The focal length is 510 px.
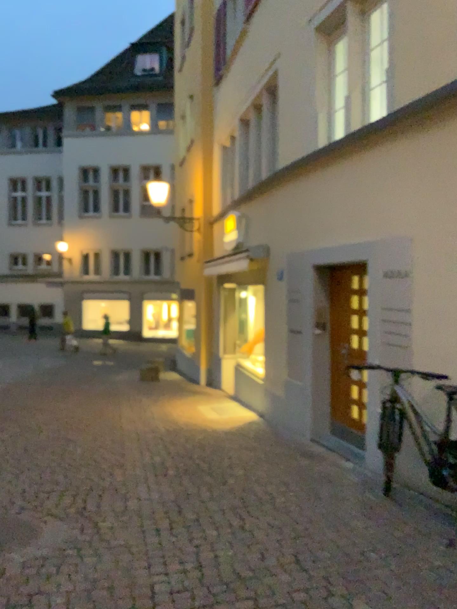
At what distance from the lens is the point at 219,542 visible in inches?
131

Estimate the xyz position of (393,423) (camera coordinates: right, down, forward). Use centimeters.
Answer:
(132, 101, 409)

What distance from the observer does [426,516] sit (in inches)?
145

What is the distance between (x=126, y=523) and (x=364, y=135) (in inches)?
158

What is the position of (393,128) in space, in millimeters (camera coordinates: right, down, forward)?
(1484, -1523, 4594)

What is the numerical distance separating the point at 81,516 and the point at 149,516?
0.50 meters

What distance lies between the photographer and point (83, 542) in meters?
3.28

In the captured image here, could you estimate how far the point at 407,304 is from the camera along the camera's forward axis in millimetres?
4441

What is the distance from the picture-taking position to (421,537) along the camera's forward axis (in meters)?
3.33

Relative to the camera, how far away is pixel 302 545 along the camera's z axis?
3262mm

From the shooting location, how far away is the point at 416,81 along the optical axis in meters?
4.27

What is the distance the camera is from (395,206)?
14.9 ft

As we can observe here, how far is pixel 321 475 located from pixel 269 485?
553 millimetres

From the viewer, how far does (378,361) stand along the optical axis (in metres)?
4.77

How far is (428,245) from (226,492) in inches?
104

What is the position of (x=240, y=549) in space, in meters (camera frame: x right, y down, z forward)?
(0.08, 1.58, 3.21)
